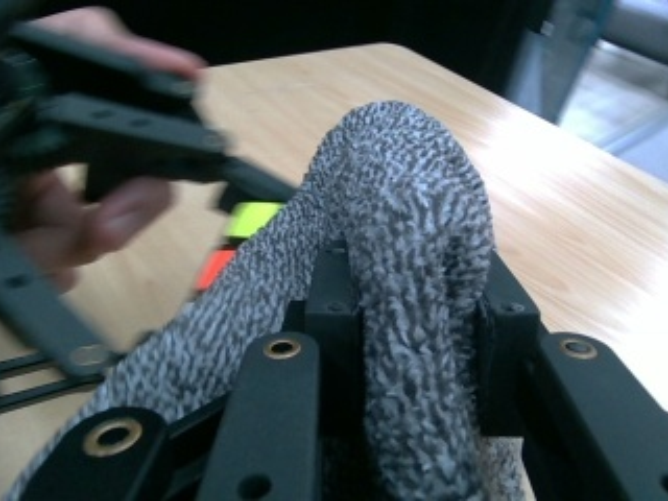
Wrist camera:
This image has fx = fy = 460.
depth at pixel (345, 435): 3.0 inches.
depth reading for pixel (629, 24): 92.5 inches.
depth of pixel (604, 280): 12.5 inches.
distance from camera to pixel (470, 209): 3.3 inches.
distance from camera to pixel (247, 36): 42.7 inches.
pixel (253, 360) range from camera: 2.7 inches.
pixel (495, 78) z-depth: 53.8 inches.
